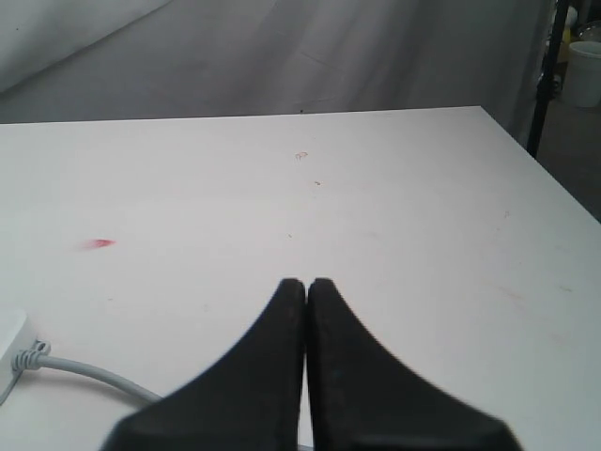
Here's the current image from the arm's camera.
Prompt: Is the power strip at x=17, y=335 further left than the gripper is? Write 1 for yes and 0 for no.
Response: 1

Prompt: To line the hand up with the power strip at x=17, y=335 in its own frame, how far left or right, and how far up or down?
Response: Left 18.1 cm, then down 10.9 cm.

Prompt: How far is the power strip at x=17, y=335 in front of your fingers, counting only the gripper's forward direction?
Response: Approx. 15.4 cm.

